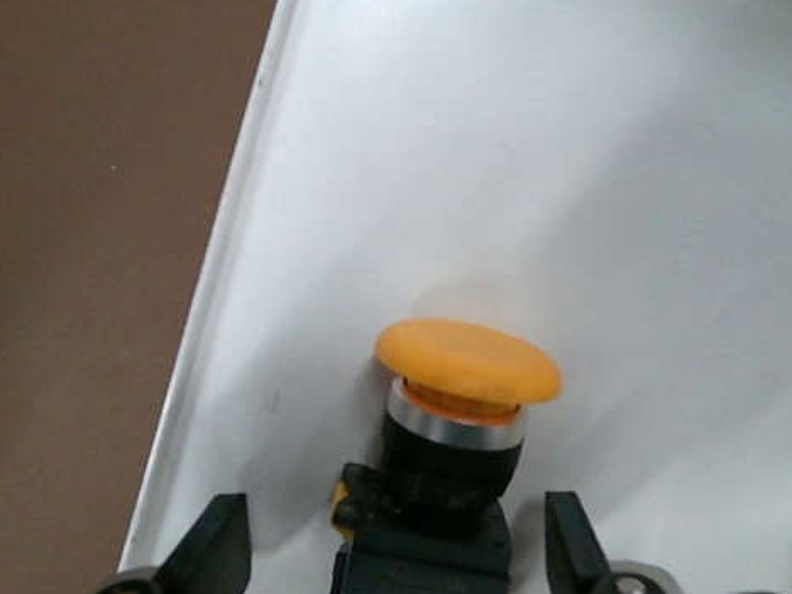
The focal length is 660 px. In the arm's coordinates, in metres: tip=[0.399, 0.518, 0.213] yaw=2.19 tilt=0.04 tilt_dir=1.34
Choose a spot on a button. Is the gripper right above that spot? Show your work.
Button: pixel (442, 505)
Going straight down, the gripper lands at: (395, 515)
Error right in the picture ~ 0.010 m
Error up in the picture ~ 0.020 m
Picture right, in the arm's axes = (cos(yaw), sin(yaw)) = (cos(2.19), sin(2.19)) = (-0.580, 0.814)
Picture up, in the arm's axes = (-sin(yaw), cos(yaw)) = (-0.814, -0.580)
Move = error right * picture right + error up * picture up = 0.010 * (-0.580, 0.814) + 0.020 * (-0.814, -0.580) = (-0.022, -0.003) m
Goal = tip + move = (0.399, 0.518) + (-0.022, -0.003) = (0.377, 0.515) m
Length of the move = sqrt((-0.022)**2 + (-0.003)**2) = 0.022 m
Lined up (within 0.02 m)? 0.022 >= 0.02, so no
